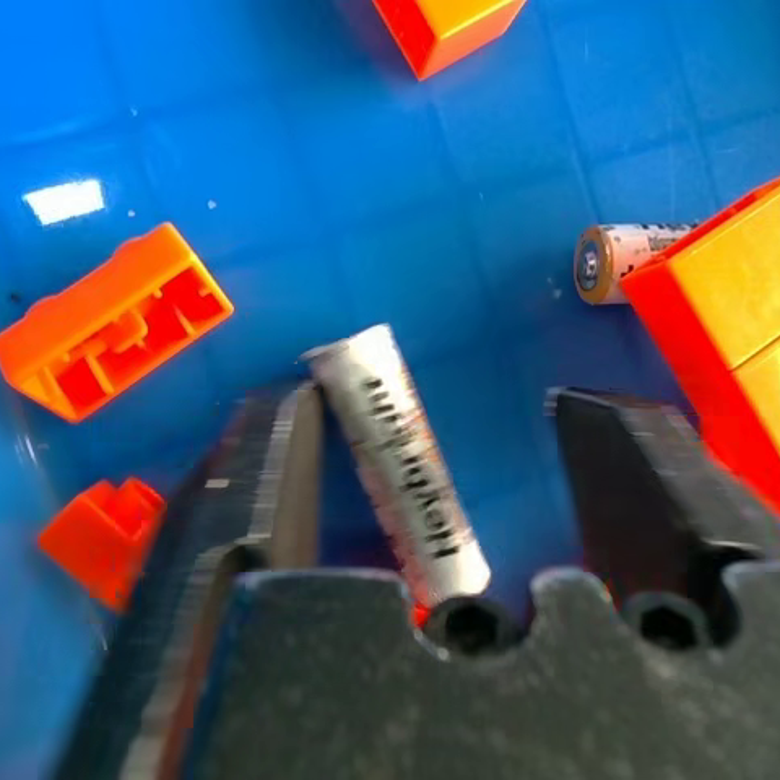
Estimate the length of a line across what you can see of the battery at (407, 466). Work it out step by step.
Real size ≈ 1.4 cm
Edges: (362, 486), (439, 453)
Size in the image = √((439 - 362)² + (486 - 453)²) = 84 px
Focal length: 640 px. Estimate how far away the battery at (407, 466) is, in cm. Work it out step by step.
Distance from the camera = focal length · real size / size in the image = 640 · 1.4 / 84 = 10.7 cm
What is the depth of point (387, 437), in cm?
10.5
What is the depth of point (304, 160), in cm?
10.6
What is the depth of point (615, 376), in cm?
12.0
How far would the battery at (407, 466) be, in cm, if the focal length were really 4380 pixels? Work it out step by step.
Distance from the camera = focal length · real size / size in the image = 4380 · 1.4 / 84 = 73.0 cm
